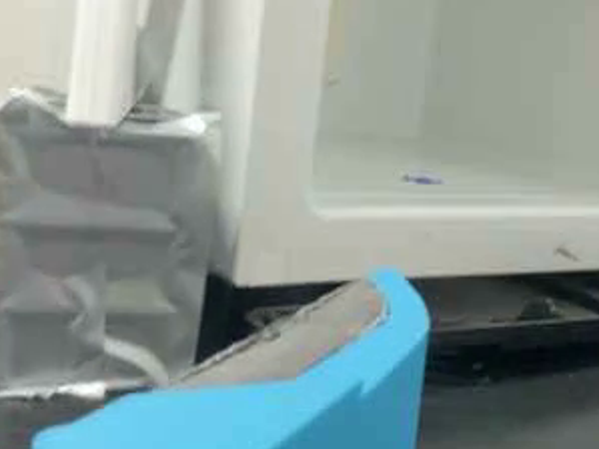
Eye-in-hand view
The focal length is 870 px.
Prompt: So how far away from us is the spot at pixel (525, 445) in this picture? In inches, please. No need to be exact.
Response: About 14 inches

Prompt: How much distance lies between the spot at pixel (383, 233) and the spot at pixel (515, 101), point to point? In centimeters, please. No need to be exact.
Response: About 27 centimeters

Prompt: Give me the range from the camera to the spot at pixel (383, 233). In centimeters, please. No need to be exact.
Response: About 42 centimeters

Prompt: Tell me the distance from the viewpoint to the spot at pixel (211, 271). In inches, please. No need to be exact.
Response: About 16 inches

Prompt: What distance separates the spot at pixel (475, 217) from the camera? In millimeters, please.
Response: About 447 millimeters

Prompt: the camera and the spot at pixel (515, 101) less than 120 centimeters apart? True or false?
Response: True

